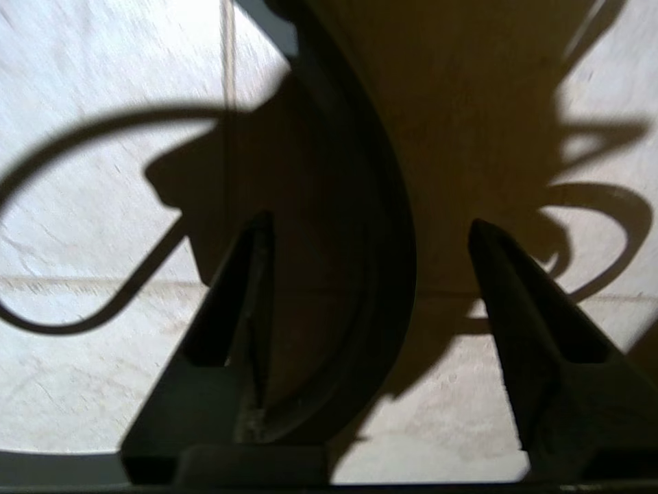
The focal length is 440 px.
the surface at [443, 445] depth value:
244 millimeters
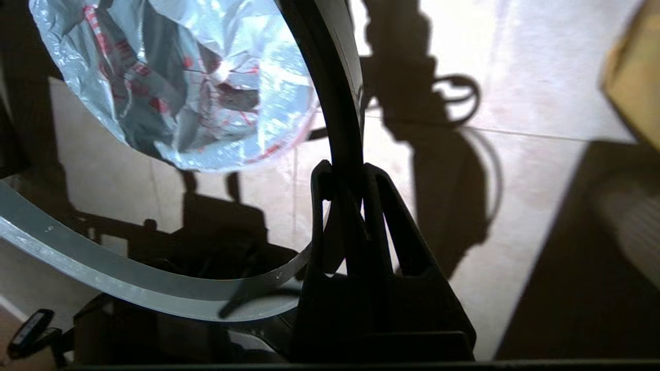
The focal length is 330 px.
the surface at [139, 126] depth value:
353 millimeters
